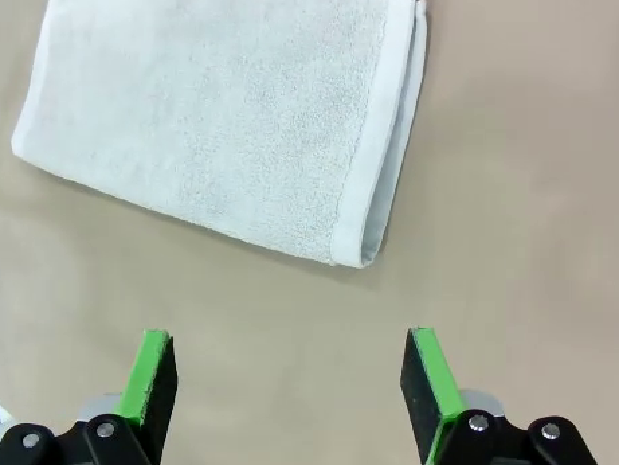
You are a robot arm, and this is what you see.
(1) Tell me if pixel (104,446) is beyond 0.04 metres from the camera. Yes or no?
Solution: yes
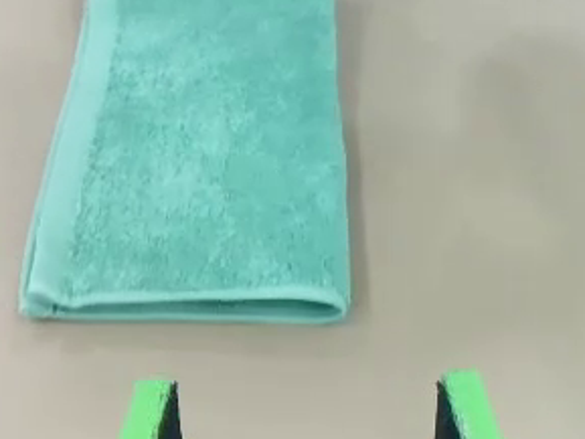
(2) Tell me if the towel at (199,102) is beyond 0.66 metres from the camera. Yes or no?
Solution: no
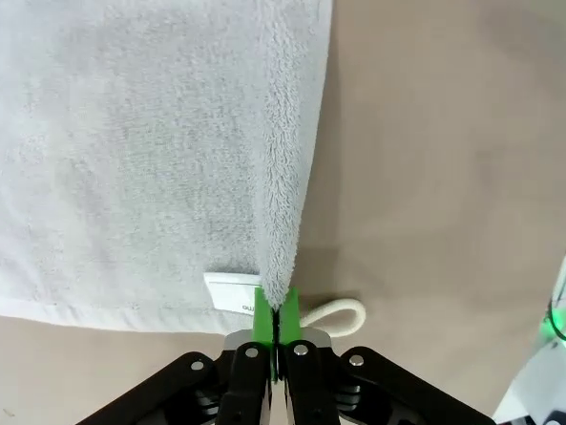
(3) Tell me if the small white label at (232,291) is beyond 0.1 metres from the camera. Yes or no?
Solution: yes
